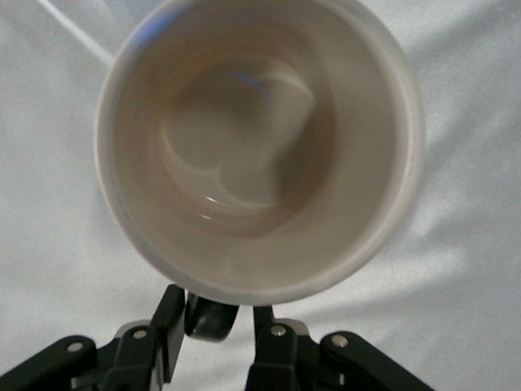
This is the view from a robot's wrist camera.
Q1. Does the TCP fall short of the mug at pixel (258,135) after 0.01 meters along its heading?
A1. yes

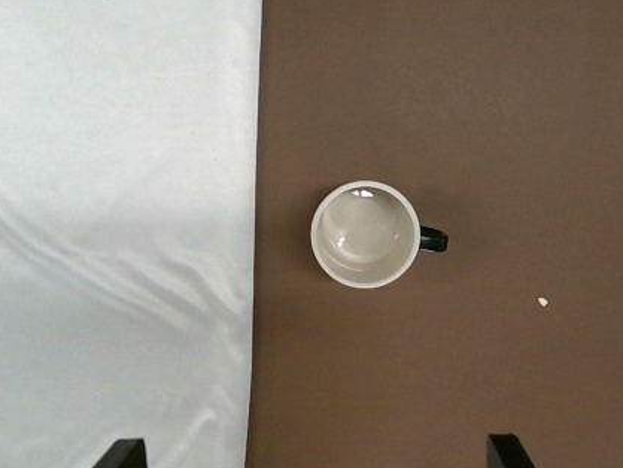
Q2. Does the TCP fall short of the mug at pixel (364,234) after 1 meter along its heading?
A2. no

